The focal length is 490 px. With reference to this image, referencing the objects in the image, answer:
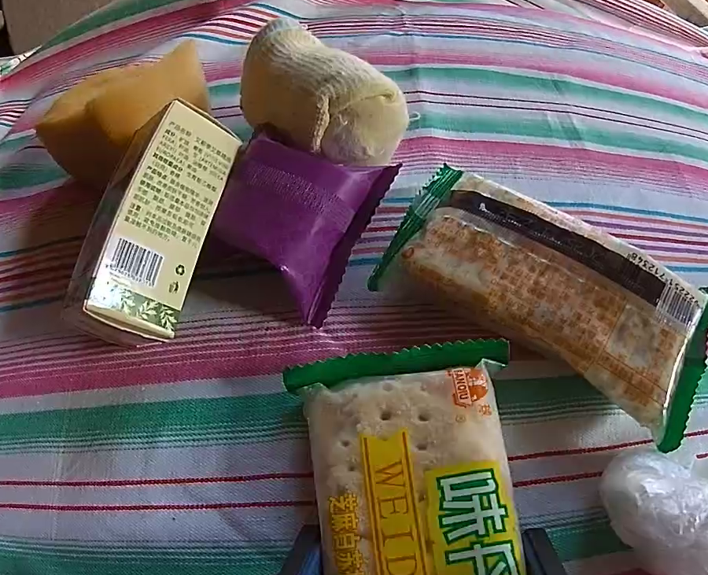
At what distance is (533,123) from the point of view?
8.59 inches

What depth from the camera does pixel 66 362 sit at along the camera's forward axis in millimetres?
150

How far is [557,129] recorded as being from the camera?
0.708ft

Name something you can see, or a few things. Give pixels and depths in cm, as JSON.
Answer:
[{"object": "striped cloth", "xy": [40, 475], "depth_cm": 12.6}, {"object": "cracker packet", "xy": [425, 554], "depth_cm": 9.2}]

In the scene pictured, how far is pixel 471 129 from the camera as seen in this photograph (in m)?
0.21

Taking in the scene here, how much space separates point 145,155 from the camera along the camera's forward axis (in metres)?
0.13

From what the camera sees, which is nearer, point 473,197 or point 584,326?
point 584,326

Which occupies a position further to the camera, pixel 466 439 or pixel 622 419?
pixel 622 419

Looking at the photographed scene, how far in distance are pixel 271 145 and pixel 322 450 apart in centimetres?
9.6

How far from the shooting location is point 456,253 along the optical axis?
14.2 centimetres

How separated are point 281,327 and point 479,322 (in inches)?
2.44

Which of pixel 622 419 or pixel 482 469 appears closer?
pixel 482 469

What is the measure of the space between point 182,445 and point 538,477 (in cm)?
10.4

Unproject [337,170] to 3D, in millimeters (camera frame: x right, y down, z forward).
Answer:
(-6, -37, 148)

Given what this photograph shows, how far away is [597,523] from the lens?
110mm

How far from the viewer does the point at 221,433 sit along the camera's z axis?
13.3 cm

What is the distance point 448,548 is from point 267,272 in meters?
0.11

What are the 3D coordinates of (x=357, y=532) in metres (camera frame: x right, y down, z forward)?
(0.000, 0.054, 0.098)
